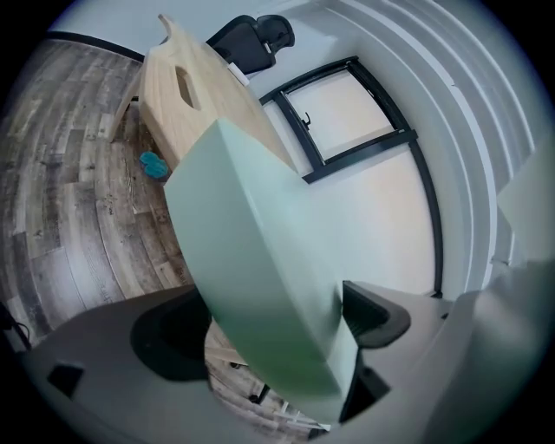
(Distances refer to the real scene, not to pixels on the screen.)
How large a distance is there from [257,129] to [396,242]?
1287 millimetres

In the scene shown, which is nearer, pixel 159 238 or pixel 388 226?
pixel 159 238

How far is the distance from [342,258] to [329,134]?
1042 mm

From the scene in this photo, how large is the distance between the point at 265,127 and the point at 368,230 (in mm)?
1035

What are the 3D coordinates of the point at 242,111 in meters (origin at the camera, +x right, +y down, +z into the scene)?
(-0.087, -0.271, 0.258)

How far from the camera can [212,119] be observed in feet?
0.43

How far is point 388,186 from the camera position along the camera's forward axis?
0.83 meters

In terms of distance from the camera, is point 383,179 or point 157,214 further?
point 383,179

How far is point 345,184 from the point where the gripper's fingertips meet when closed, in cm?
104.2

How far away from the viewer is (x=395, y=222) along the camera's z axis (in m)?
0.87

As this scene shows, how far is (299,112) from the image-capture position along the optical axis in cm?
90.4

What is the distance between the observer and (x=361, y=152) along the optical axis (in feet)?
2.57

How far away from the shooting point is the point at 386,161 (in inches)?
31.54

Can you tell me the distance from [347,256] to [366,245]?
186 millimetres

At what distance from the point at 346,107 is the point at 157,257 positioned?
5.316ft

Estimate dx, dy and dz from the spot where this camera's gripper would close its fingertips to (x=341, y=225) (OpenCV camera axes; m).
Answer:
(0.511, -0.028, 0.905)

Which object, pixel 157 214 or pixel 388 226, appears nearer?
pixel 157 214

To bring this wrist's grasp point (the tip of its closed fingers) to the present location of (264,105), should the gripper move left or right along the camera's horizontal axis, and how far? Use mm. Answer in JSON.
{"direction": "left", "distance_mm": 133}

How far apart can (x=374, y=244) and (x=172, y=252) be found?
1.44 metres

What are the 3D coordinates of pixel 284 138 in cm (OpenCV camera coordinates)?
(5.0, -69.3, 97.6)

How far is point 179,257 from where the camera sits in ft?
2.00

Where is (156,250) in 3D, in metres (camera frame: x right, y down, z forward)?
(-0.626, 0.146, 0.526)

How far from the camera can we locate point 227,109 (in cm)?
18.4

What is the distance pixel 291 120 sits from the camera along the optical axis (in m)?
0.91
